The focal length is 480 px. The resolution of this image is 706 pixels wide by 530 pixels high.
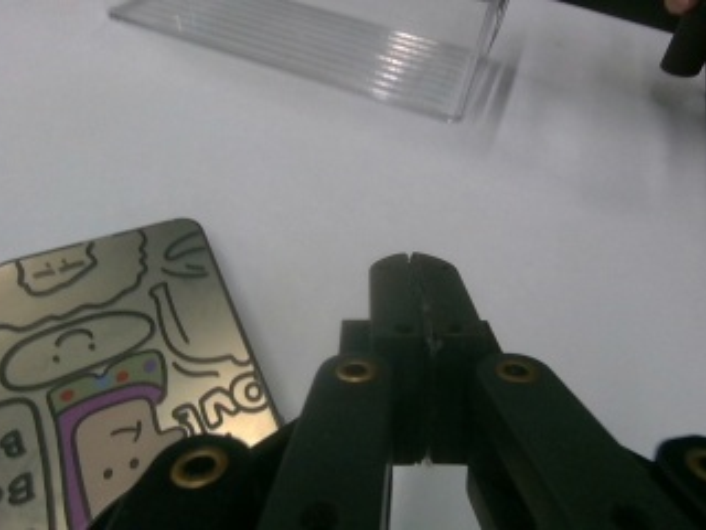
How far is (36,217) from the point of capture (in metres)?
0.209

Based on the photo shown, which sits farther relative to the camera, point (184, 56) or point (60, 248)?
point (184, 56)

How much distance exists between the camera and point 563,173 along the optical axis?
10.39 inches

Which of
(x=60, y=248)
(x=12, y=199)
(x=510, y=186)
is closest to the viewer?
(x=60, y=248)

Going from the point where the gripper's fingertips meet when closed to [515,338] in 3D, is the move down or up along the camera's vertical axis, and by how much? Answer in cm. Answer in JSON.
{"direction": "down", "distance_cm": 2.2}

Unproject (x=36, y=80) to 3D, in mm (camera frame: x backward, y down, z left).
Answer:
(-273, -104, 179)

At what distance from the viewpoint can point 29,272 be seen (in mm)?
176

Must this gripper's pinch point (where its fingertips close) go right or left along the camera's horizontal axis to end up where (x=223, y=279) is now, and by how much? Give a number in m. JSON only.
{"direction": "left", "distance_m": 0.061}

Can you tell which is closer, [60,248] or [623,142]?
[60,248]

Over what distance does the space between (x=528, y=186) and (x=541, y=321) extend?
0.087 metres

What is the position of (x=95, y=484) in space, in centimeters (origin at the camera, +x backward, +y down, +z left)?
(-13.2, 6.1, 7.1)

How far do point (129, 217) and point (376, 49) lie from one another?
20.9 cm

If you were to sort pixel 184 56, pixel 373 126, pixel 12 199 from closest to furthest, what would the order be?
1. pixel 12 199
2. pixel 373 126
3. pixel 184 56

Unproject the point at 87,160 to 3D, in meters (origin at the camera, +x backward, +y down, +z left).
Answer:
(-0.235, -0.051, 0.130)

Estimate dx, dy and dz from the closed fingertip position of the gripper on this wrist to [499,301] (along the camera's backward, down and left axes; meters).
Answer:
(-0.090, 0.008, -0.051)

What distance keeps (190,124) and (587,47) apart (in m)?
0.303

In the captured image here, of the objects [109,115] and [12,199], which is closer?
[12,199]

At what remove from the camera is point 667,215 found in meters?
0.250

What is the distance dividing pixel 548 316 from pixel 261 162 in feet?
0.511

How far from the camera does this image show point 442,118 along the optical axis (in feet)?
0.939

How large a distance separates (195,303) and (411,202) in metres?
0.116

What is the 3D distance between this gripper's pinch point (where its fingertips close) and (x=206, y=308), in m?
0.088

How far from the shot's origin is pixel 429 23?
0.375 meters

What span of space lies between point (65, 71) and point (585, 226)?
11.91 inches

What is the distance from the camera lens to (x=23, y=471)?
0.436 ft

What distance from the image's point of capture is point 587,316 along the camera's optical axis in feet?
0.663

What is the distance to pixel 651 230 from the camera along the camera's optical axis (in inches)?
9.46
